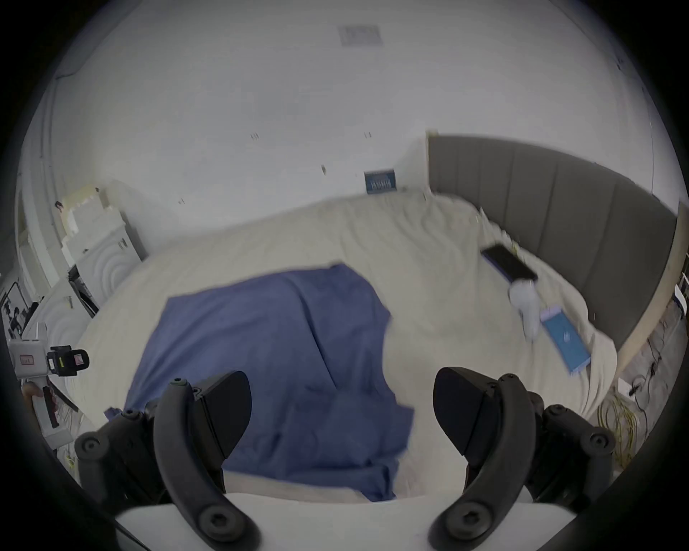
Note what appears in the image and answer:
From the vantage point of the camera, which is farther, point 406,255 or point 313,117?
point 313,117

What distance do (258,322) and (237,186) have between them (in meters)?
1.007

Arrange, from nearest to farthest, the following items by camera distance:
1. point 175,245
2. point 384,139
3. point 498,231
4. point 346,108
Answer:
point 498,231
point 346,108
point 384,139
point 175,245

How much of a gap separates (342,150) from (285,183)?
0.379 metres

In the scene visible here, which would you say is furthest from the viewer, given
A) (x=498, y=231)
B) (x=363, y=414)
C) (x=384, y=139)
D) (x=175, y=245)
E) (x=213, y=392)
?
(x=175, y=245)

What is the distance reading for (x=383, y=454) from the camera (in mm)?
193

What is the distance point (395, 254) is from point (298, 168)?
2.757 ft

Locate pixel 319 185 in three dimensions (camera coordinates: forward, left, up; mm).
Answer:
(1093, 145, 520)

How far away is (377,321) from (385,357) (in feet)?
0.239

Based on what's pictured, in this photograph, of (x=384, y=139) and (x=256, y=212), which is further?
(x=256, y=212)

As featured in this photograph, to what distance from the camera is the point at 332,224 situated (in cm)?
77.2

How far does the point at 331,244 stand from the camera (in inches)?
24.74

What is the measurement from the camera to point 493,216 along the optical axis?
532 mm

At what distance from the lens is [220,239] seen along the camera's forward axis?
35.97 inches

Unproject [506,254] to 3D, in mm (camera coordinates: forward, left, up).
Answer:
(422, -423, 56)

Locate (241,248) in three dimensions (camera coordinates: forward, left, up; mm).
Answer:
(750, 417, 113)

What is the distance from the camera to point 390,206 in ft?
2.727

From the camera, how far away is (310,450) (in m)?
0.201

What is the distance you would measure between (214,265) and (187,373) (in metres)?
0.464

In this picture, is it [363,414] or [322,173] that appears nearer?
[363,414]

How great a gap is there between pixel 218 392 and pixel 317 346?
0.935 ft

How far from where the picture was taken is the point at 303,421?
23.9cm

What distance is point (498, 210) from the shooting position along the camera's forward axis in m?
0.499
